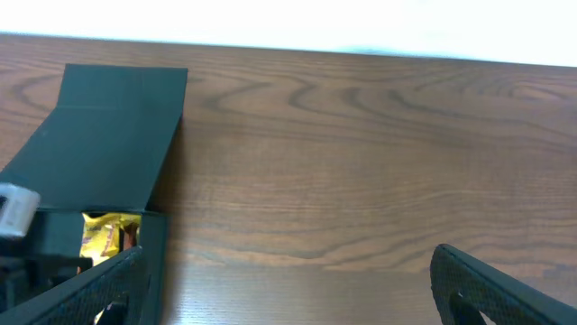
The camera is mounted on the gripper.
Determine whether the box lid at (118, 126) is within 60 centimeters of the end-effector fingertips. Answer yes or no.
Yes
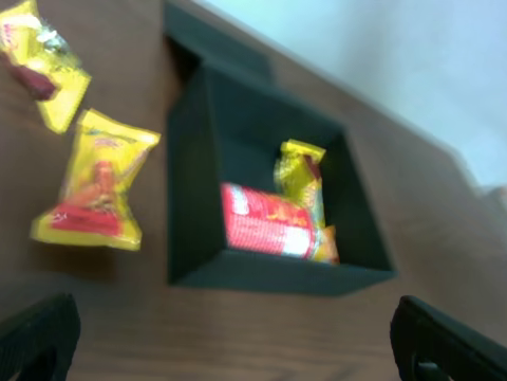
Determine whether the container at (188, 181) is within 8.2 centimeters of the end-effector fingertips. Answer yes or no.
No
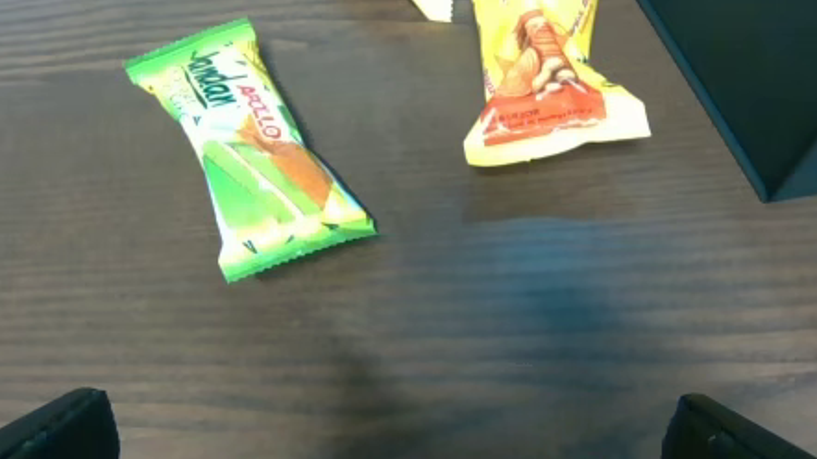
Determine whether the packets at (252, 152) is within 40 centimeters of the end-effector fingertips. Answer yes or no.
Yes
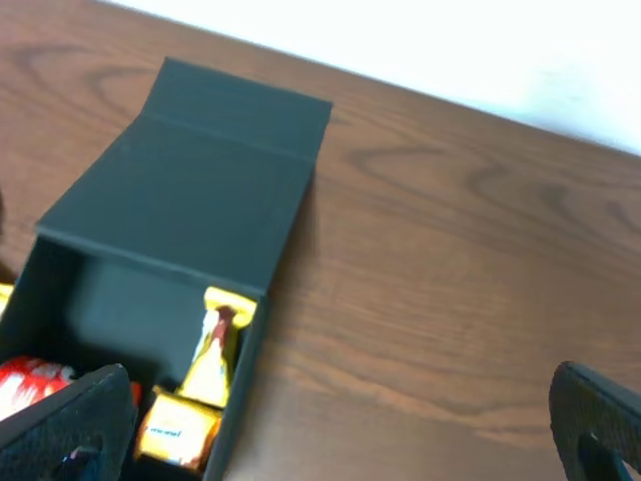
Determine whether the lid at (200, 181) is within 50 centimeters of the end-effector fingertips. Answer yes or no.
Yes
